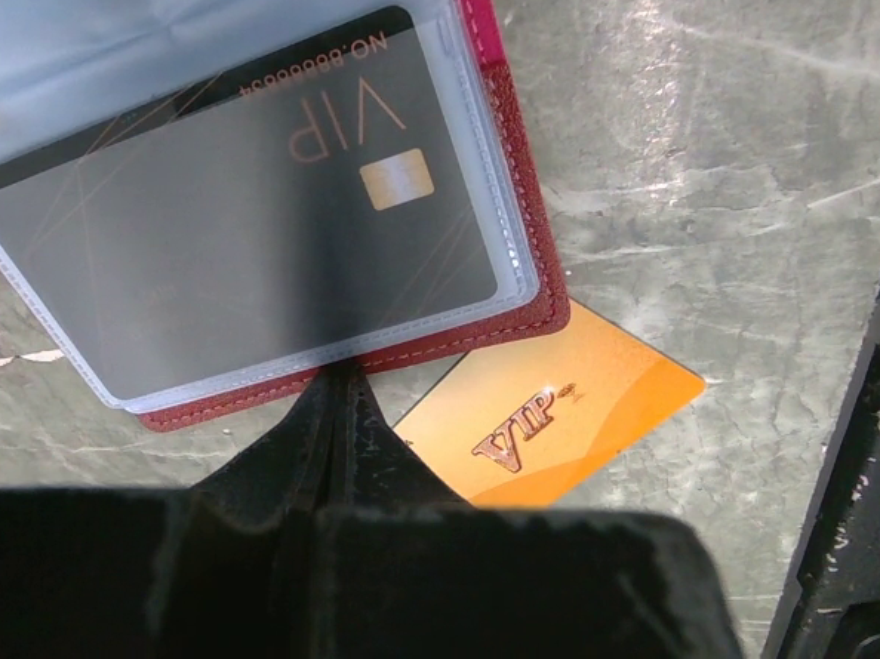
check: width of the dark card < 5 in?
yes
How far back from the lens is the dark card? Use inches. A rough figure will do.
About 5 in.
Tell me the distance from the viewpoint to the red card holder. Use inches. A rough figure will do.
5 in or so.
